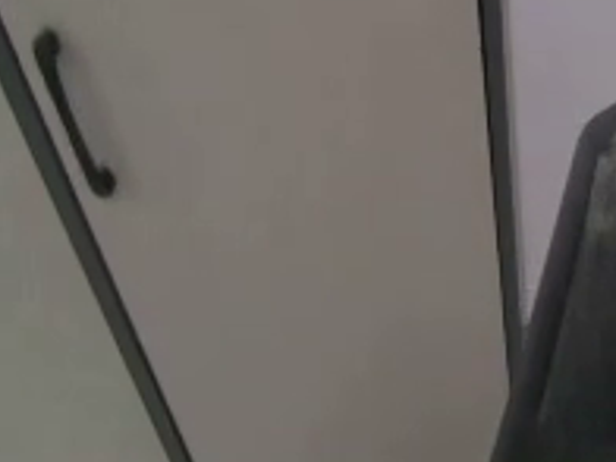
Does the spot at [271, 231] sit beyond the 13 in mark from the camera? Yes.
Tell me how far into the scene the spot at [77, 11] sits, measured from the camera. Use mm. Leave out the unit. 426
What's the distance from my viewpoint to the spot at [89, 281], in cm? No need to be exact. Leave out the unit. 53
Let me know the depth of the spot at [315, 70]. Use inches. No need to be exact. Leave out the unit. 17
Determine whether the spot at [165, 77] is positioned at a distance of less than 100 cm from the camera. Yes.
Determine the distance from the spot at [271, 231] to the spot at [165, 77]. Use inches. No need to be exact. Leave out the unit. 4
